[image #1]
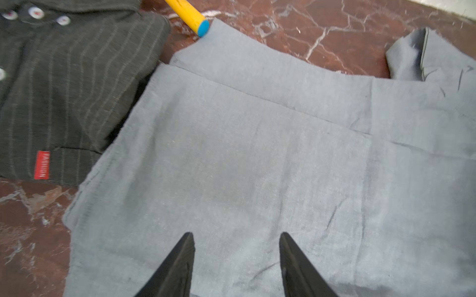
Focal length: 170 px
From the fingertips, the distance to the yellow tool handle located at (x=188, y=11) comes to 29.9 cm.
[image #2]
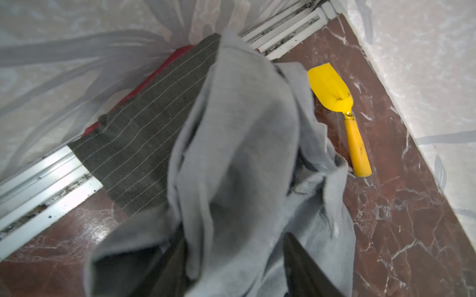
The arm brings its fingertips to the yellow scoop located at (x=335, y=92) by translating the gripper 16.9 cm to the right, 4.1 cm up and 22.6 cm forward.
